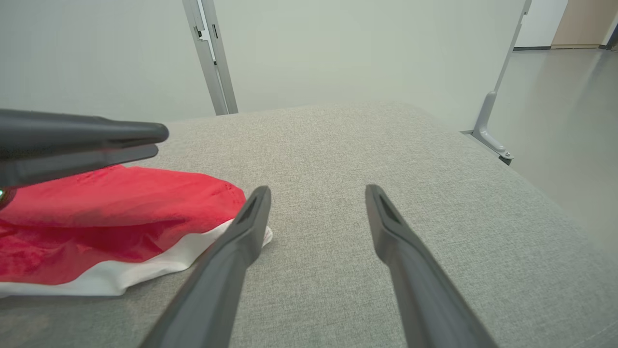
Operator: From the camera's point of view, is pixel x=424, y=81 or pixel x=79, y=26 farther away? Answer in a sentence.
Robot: In terms of distance to the camera, between pixel x=79, y=26 and pixel x=424, y=81 the larger belongs to pixel x=424, y=81.
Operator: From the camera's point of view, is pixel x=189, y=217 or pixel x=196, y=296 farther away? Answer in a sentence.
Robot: In terms of distance to the camera, between pixel x=196, y=296 and pixel x=189, y=217 the larger belongs to pixel x=189, y=217.
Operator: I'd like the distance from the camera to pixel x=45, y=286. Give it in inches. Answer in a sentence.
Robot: The depth of pixel x=45, y=286 is 6.9 inches.
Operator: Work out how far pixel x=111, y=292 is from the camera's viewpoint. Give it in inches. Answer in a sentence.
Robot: The distance between the lens and pixel x=111, y=292 is 7.0 inches.
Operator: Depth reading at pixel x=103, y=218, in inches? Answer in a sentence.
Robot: The camera is separated from pixel x=103, y=218 by 7.0 inches.
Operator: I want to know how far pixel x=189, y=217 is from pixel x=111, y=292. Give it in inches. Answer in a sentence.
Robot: In the real scene, pixel x=189, y=217 and pixel x=111, y=292 are separated by 3.4 inches, point to point.
